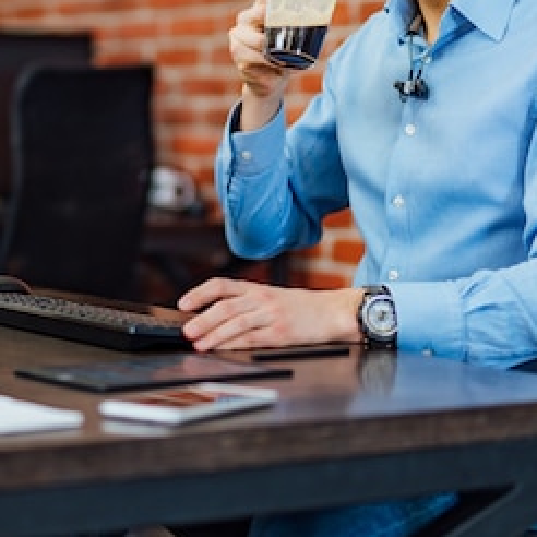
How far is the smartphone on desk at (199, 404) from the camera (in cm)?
136.3
